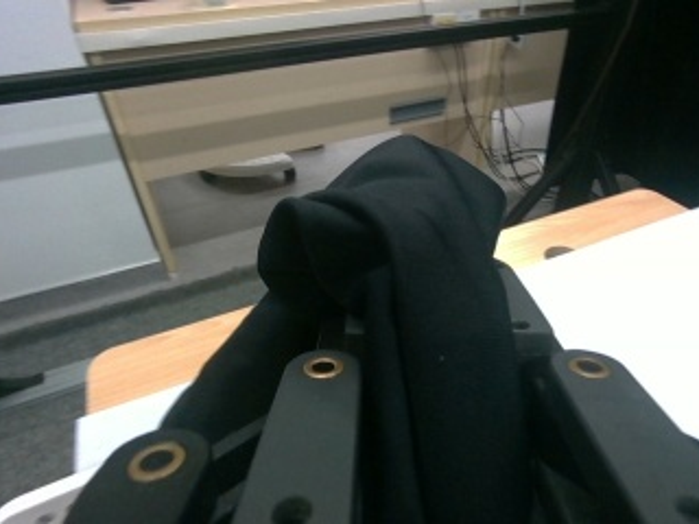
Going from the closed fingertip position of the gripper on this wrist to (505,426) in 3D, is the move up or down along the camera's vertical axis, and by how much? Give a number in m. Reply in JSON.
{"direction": "down", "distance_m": 0.017}

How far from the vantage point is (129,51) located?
122.0 cm

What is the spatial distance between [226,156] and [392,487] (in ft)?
4.91

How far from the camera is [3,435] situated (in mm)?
1206

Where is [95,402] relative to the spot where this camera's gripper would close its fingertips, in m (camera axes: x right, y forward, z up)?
(-0.253, 0.344, -0.123)

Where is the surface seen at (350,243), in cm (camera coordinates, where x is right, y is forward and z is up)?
(0.0, 9.0, 0.4)

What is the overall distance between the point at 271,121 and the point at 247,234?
47.2 cm

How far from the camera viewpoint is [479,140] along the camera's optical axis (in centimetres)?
174.7

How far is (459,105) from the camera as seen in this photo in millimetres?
1654

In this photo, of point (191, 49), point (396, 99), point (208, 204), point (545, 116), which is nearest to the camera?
point (191, 49)

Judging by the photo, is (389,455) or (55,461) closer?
(389,455)

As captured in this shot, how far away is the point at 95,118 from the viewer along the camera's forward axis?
4.145 ft

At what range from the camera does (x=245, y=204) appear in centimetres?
194.9

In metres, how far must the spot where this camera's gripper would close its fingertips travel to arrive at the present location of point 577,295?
0.46

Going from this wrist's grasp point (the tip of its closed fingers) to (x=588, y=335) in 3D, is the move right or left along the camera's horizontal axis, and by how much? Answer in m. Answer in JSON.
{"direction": "right", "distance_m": 0.222}

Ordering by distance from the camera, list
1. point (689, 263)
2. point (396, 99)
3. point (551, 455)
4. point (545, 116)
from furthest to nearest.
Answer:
1. point (545, 116)
2. point (396, 99)
3. point (689, 263)
4. point (551, 455)

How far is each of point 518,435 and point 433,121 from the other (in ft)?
5.55

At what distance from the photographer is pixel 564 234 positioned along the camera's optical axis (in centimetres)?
62.4

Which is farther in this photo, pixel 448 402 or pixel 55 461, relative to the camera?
pixel 55 461

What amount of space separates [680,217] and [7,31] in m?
1.39

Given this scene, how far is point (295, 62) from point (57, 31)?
0.57m

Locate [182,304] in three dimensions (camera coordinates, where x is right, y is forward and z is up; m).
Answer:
(-0.508, 1.495, -0.131)

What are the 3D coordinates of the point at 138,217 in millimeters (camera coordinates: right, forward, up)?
(-623, 1459, 133)

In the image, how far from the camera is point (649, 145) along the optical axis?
4.802ft

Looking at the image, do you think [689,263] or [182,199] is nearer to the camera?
[689,263]

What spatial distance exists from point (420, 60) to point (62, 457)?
146.2 centimetres

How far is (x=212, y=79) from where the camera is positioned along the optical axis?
1.33m
